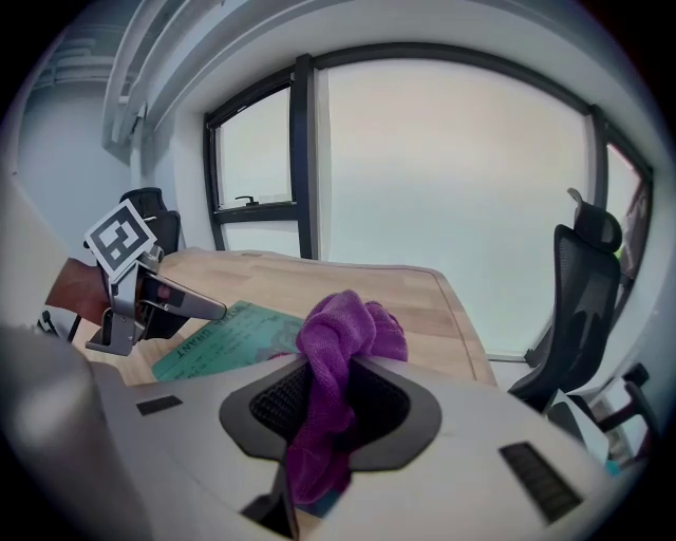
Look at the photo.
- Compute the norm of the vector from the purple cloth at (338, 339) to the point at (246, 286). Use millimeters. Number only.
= 344
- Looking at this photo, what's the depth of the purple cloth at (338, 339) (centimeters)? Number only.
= 9.7
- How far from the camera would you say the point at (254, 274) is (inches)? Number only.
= 16.8
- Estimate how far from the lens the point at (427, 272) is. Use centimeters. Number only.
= 41.4
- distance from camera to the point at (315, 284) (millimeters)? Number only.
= 369
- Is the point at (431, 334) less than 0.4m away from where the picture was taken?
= Yes.
